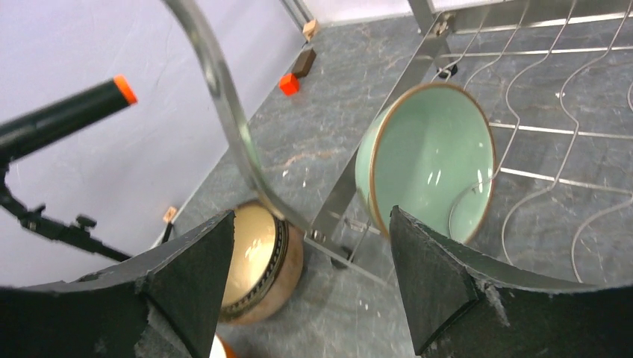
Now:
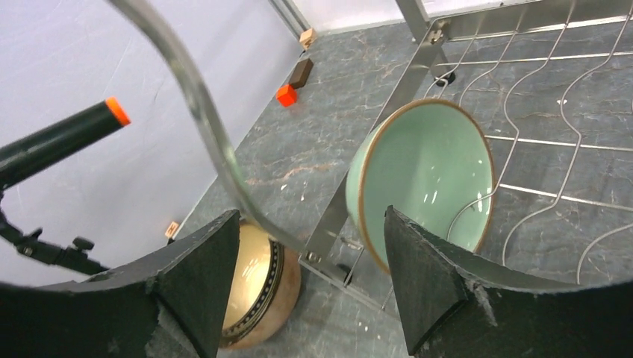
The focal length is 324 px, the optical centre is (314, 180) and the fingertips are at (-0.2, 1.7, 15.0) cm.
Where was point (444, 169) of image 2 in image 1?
[448, 152]
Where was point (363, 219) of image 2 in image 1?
[373, 193]
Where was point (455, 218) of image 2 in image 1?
[457, 200]
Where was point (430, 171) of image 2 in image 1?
[434, 155]
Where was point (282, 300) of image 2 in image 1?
[286, 277]
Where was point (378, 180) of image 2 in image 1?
[385, 159]
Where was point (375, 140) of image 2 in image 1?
[386, 120]
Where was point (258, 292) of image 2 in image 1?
[262, 270]
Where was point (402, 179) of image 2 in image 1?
[408, 161]
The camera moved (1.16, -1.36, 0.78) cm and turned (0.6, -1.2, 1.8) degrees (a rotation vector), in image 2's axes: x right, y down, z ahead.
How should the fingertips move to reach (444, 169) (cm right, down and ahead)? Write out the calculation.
Same point in image 1: (448, 152)
Lens distortion: small
Without the rotation = (448, 152) rotated by (-0.6, 1.2, -1.8) degrees = (455, 151)
Parallax in y = 151 - 169 = -18 px
Pixels from centre = 151 - 180 = -29 px
Depth = (focal length * move down - pixels from centre * move ahead) / parallax = (324 * (-1.36) - (-29) * 0.78) / (-18) = (-440.64 - (-22.62)) / (-18) = -418.02 / (-18) = 23.2 cm
Right of the camera = (x - centre x) * depth / focal length = (444 - 314) * 23.2 / 324 = 9.3 cm
Down from the camera = (y - centre y) * depth / focal length = (169 - 180) * 23.2 / 324 = -0.8 cm
From the fingertips = (right, down, depth) - fingertips = (9.3, -0.8, 23.2) - (-0.2, 1.7, 15.0) = (9.5, -2.5, 8.2) cm
Is that point where the fingertips would close? no
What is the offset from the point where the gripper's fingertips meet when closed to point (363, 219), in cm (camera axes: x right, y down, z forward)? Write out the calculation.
Same point in image 1: (373, 193)
Lens distortion: small
Without the rotation = (373, 193) rotated by (-0.6, 1.2, -1.8) degrees = (381, 194)
Parallax in y = 194 - 219 = -25 px
Pixels from centre = 194 - 180 = 14 px
Depth = (focal length * move down - pixels from centre * move ahead) / parallax = (324 * (-1.36) - 14 * 0.78) / (-25) = (-440.64 - 10.92) / (-25) = -451.56 / (-25) = 18.1 cm
Right of the camera = (x - centre x) * depth / focal length = (363 - 314) * 18.1 / 324 = 2.7 cm
Down from the camera = (y - centre y) * depth / focal length = (219 - 180) * 18.1 / 324 = 2.2 cm
From the fingertips = (right, down, depth) - fingertips = (2.7, 2.2, 18.1) - (-0.2, 1.7, 15.0) = (2.9, 0.5, 3.1) cm
Is that point where the fingertips would close? no
